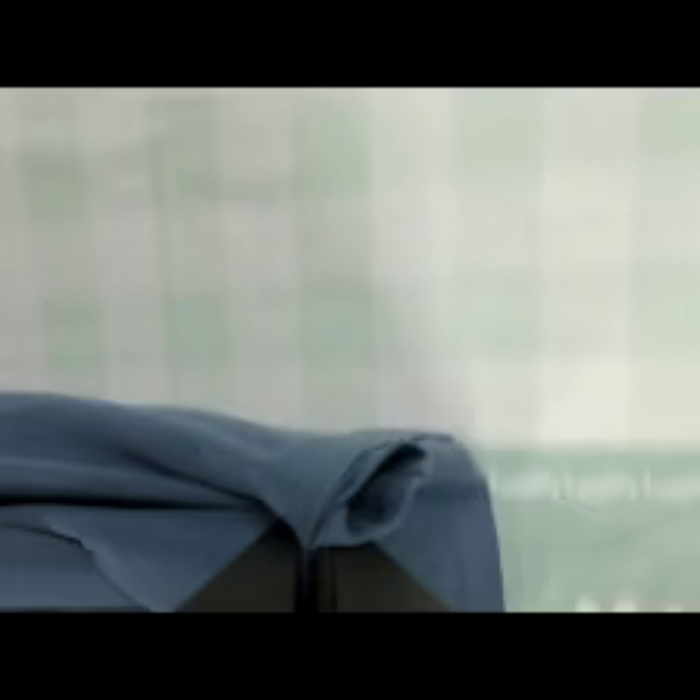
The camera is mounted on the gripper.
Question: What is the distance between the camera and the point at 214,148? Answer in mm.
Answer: Depth: 372 millimeters.

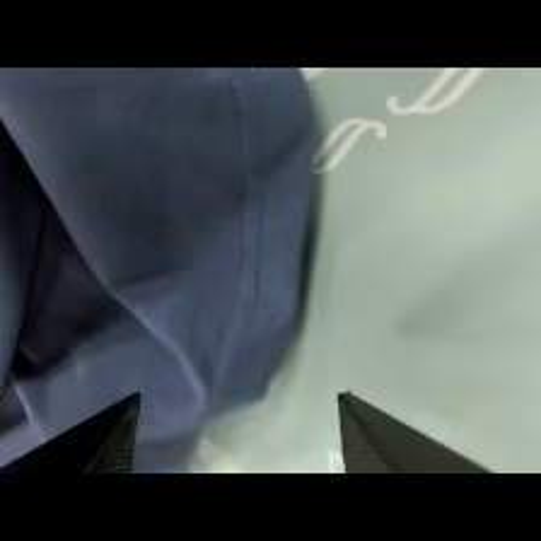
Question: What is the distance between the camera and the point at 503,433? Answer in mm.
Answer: Depth: 151 millimeters.

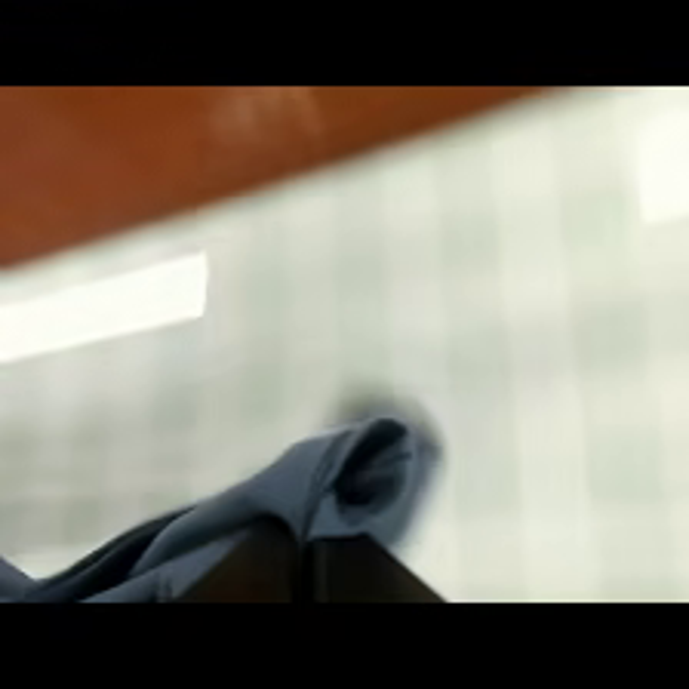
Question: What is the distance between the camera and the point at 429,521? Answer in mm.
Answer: Depth: 452 millimeters.

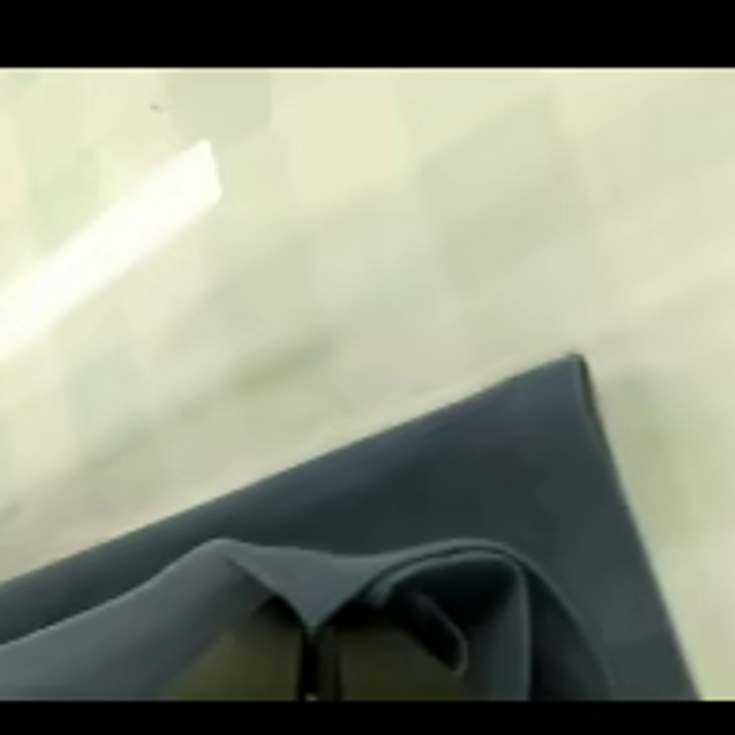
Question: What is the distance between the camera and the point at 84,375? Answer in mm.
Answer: Depth: 314 millimeters.

